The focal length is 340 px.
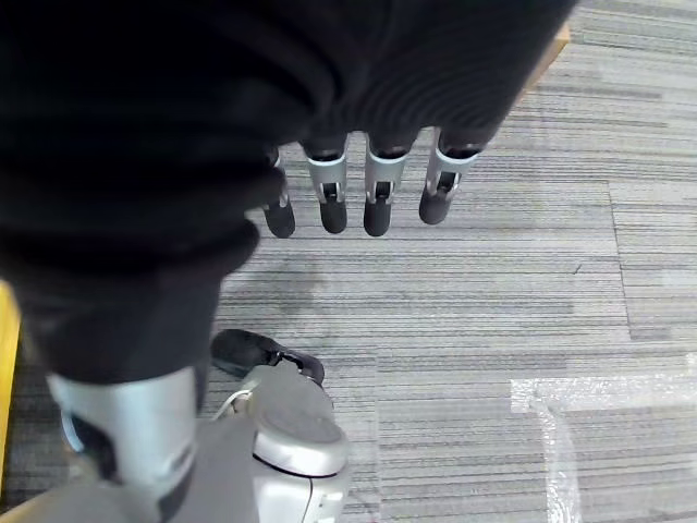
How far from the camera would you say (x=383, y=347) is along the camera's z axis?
574 mm

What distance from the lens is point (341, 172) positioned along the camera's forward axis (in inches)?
5.96

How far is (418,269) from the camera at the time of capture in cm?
60.2

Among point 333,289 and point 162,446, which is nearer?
point 162,446

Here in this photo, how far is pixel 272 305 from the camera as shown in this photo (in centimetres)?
57.5

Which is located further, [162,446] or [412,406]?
[412,406]

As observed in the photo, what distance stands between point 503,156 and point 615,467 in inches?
22.27

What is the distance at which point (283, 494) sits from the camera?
0.683 ft

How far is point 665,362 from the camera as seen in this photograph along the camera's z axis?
0.593 metres

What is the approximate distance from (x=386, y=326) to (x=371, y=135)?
0.523 m

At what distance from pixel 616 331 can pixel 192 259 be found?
0.755 m

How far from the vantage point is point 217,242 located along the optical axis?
62 millimetres

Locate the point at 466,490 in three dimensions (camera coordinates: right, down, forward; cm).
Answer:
(21.2, 33.6, 54.4)

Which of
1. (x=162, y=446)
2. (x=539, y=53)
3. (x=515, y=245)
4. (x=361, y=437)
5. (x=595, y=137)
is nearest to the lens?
(x=539, y=53)

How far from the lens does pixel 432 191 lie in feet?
0.528

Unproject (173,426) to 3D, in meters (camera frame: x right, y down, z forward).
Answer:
(-0.054, 0.050, 0.117)

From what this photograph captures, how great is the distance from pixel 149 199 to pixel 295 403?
25.0cm

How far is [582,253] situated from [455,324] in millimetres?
271

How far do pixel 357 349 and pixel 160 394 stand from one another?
0.481m

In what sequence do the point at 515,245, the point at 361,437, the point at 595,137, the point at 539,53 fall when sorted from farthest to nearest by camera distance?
the point at 595,137 > the point at 515,245 > the point at 361,437 > the point at 539,53

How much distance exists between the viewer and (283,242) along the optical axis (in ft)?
1.952

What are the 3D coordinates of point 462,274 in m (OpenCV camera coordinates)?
(0.229, -0.007, 0.605)

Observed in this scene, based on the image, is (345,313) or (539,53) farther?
(345,313)
